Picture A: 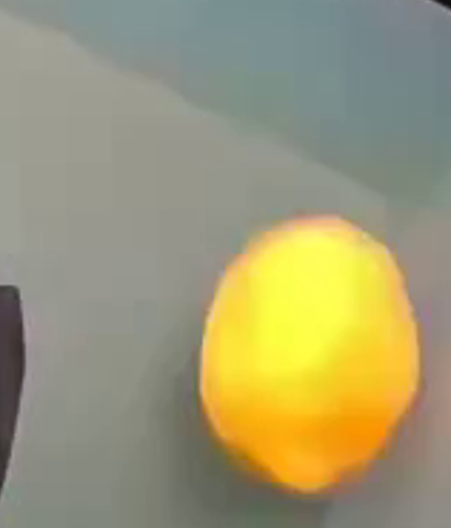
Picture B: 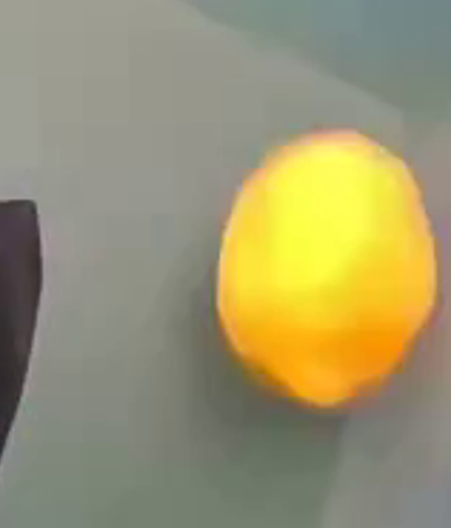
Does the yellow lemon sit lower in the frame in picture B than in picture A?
No.
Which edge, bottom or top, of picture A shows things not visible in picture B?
Top.
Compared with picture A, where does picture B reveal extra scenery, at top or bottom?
Bottom.
